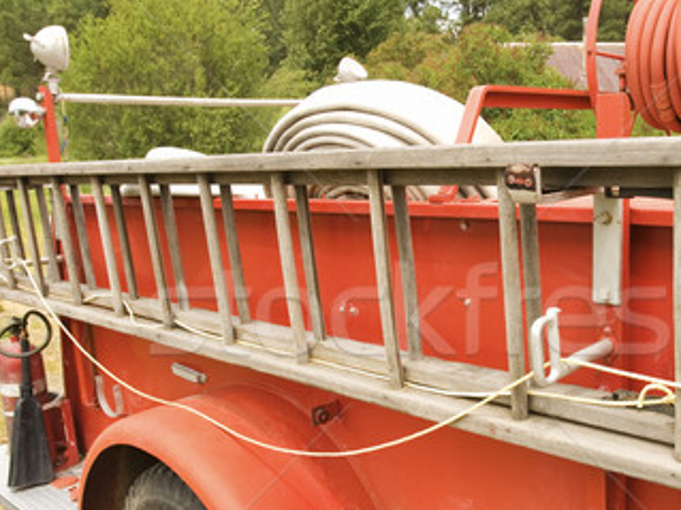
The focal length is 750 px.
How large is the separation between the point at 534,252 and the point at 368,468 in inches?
42.5

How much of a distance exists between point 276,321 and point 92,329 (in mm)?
1472

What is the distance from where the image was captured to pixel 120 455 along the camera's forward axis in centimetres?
288

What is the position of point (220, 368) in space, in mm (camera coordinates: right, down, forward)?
(-430, 418, 2817)

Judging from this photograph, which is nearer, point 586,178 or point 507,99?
point 586,178

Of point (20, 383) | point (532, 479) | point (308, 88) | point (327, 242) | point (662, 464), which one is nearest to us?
point (662, 464)

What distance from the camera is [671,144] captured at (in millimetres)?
1172

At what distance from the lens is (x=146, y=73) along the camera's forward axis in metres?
29.2

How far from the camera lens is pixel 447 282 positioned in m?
1.98

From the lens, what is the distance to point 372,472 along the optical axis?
7.61ft

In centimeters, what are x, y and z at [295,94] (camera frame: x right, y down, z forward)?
(-188, -714, 3505)

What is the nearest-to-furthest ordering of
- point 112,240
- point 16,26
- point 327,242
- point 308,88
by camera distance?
1. point 327,242
2. point 112,240
3. point 308,88
4. point 16,26

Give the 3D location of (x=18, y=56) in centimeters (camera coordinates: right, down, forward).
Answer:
(-2605, -1610, 6751)

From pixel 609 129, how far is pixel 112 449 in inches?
81.7

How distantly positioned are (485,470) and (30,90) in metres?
74.6

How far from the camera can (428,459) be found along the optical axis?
2119 mm

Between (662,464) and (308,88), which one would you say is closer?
(662,464)

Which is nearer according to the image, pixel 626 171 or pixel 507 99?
pixel 626 171

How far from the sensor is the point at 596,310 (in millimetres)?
1621

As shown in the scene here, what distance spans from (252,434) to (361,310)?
52 centimetres

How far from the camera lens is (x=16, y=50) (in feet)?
221

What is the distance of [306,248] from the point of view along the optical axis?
2.02m

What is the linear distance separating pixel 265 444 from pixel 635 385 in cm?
117
